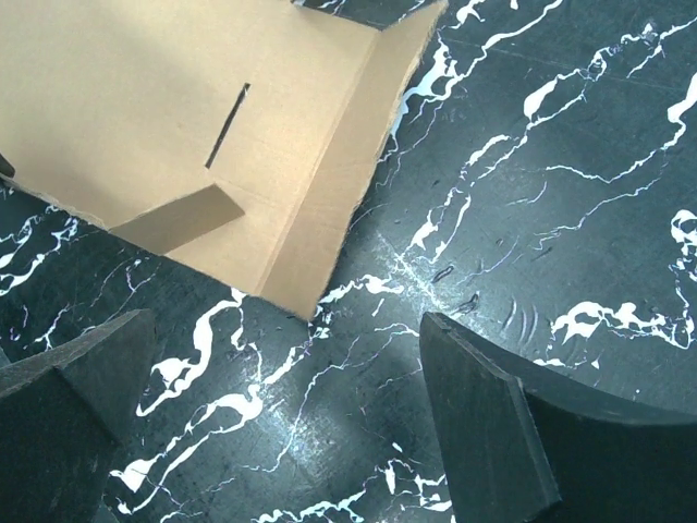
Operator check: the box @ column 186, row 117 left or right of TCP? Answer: Going by the photo, left.
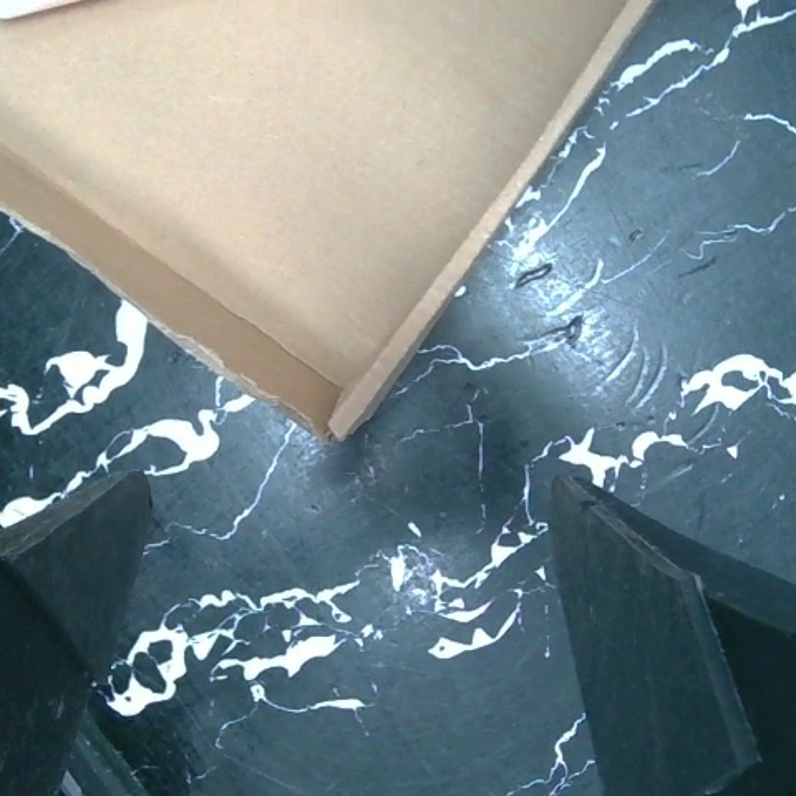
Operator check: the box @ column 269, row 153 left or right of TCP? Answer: Going by the photo, left.
